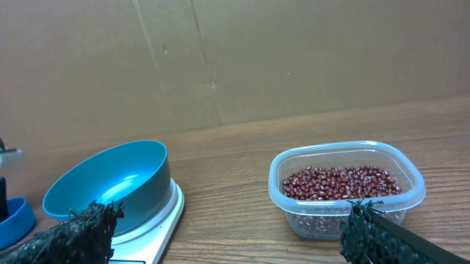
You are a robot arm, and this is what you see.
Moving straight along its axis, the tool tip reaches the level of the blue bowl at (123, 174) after 0.27 meters.
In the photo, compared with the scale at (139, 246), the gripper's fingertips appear higher.
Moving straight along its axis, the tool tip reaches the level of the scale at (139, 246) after 0.14 meters.
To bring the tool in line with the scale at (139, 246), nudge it left.
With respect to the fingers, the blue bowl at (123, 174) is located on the left.
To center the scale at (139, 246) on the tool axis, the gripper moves 0.12 meters left and 0.19 meters down.
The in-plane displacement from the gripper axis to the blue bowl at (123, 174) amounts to 0.19 meters left and 0.17 meters down.
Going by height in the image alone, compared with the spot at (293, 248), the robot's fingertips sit higher.
